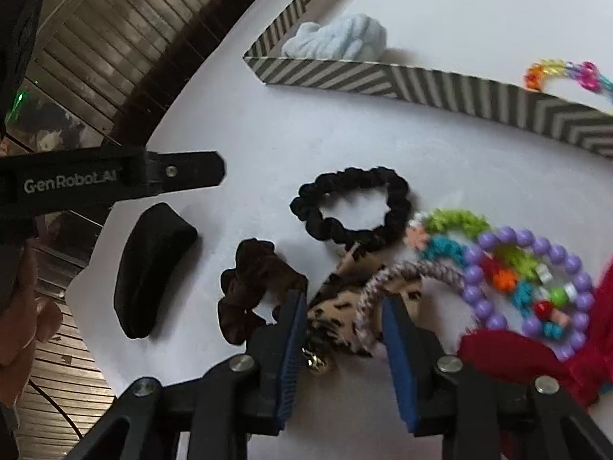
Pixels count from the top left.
Q1. Suppose the brown scrunchie seen at (258, 272) and the black scrunchie seen at (353, 179) switched positions. On which side of the brown scrunchie seen at (258, 272) would the black scrunchie seen at (353, 179) then be, left or right? Return JSON.
A1. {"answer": "left"}

Q2. If the picture were mirrored horizontally, on which side of the brown scrunchie seen at (258, 272) would the black scrunchie seen at (353, 179) show up, right or left? Return JSON.
A2. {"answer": "left"}

